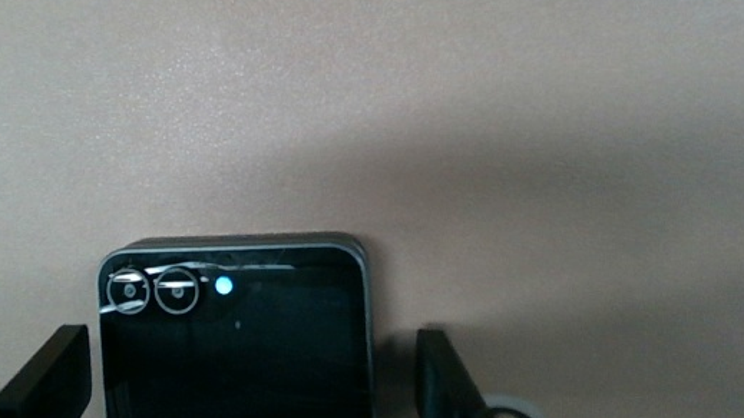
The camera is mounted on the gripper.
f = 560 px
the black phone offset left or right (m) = 0.004 left
